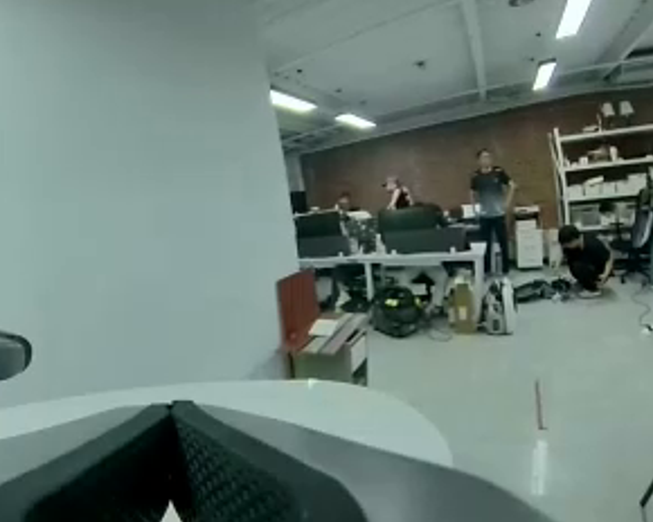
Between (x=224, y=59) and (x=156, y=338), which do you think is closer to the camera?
(x=156, y=338)

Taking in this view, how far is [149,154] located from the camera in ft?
3.639

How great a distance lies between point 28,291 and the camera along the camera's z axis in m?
0.698

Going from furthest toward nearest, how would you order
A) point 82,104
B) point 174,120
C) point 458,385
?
point 458,385 > point 174,120 > point 82,104

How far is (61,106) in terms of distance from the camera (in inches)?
30.68

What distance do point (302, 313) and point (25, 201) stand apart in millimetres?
1597

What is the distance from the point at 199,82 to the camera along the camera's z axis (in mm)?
1369

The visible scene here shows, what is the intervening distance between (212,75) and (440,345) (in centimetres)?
272.9

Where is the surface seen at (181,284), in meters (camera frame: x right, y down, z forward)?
(-0.553, 0.100, 1.251)

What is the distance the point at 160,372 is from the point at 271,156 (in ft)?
4.233

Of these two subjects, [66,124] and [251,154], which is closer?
[66,124]

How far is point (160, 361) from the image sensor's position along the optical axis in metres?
1.149

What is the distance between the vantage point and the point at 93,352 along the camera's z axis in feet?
2.925

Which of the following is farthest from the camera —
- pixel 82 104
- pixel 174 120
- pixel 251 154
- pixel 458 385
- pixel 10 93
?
pixel 458 385

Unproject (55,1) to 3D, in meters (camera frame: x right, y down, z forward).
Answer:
(-0.832, -0.930, 0.719)

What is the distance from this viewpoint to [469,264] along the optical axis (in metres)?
3.526

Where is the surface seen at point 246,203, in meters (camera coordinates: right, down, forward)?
(-0.378, -0.283, 1.645)

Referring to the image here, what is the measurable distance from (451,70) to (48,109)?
172.97 inches

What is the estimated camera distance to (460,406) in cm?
224.4

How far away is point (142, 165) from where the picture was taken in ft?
3.553

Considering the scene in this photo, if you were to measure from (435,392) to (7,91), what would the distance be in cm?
280.3

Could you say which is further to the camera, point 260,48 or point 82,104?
point 260,48

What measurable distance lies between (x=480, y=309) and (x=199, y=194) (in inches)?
111.81
